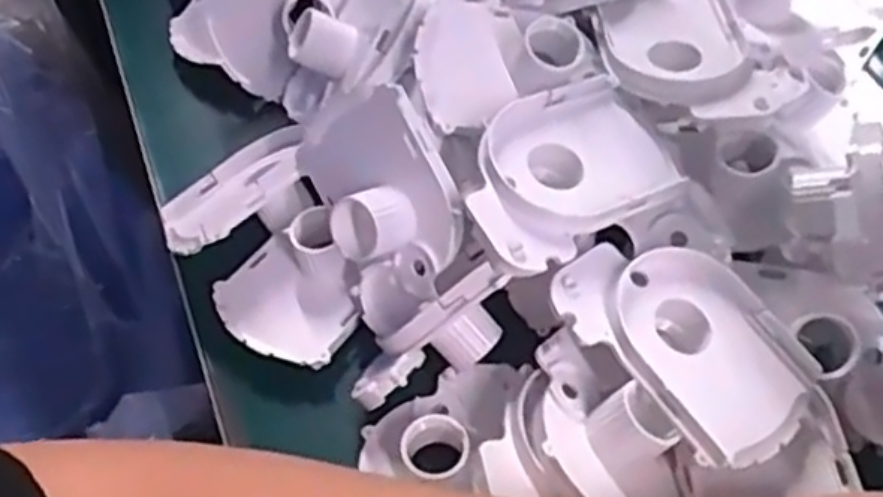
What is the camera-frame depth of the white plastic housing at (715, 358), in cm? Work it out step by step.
Edge pixels: (628, 263), (789, 441)
Real size parallel to the image plane ≈ 9.2 cm
Size in the image = sqrt((789 - 628)^2 + (441 - 263)^2) = 240 px
Focal length ≈ 900 px
Distance = focal length * real size / size in the image = 900 * 9.2 / 240 = 34.5 cm
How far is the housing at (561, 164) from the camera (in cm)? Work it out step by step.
Edge pixels: (480, 229), (650, 129)
Real size parallel to the image plane ≈ 8.1 cm
Size in the image = sqrt((650 - 480)^2 + (229 - 129)^2) = 197 px
Distance = focal length * real size / size in the image = 900 * 8.1 / 197 = 37.0 cm
